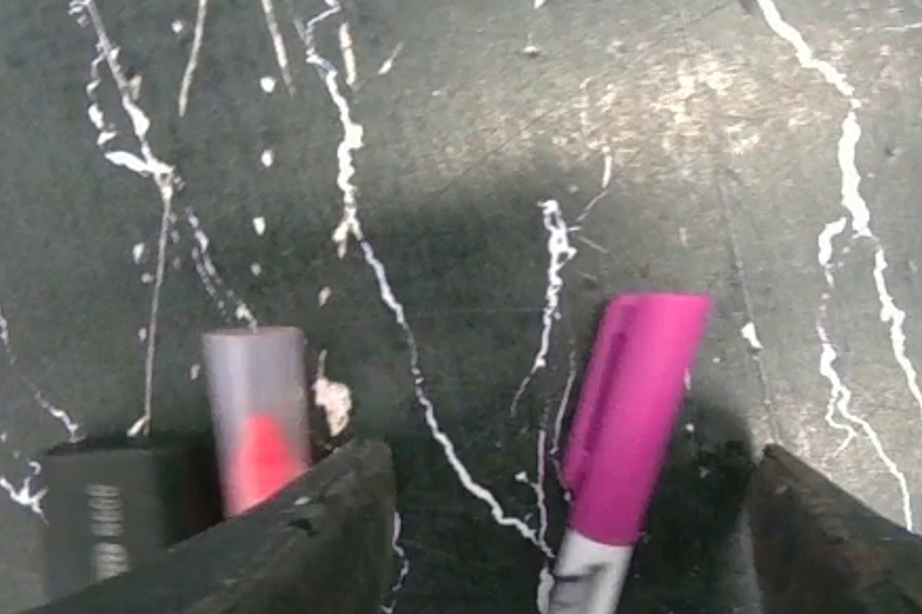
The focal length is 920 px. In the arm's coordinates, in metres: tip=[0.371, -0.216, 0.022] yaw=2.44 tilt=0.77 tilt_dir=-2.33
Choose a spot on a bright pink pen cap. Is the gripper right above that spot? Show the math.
Bright pink pen cap: pixel (652, 325)
Spot straight below the gripper: (568, 463)
Gap right in the image ≈ 0.013 m
Gap up in the image ≈ 0.024 m
Image right, in the arm's axes = (cos(yaw), sin(yaw)) = (cos(2.44), sin(2.44)) = (-0.764, 0.645)
Image up, in the arm's axes = (-sin(yaw), cos(yaw)) = (-0.645, -0.764)
Move = gap right × image right + gap up × image up = 0.013 × (-0.764, 0.645) + 0.024 × (-0.645, -0.764) = (-0.025, -0.010) m
New position = tip + move = (0.371, -0.216) + (-0.025, -0.010) = (0.346, -0.226) m
Distance to move = √((-0.025)² + (-0.010)²) = 0.027 m
Lined up (within 0.02 m)? 0.027 ≥ 0.02, so no
